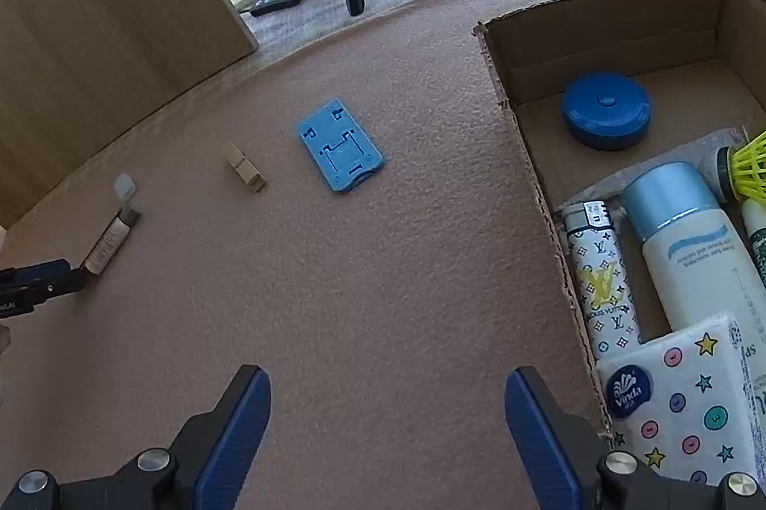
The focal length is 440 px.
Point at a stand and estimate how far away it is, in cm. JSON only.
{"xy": [339, 145], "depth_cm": 27.9}
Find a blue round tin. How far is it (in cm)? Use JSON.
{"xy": [606, 110], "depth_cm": 19.8}
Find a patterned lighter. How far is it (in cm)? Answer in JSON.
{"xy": [599, 277], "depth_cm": 17.3}
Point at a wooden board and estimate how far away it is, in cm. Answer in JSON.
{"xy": [47, 48], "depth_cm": 34.2}
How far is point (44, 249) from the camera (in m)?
0.429
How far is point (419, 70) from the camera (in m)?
0.290
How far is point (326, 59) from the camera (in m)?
0.340
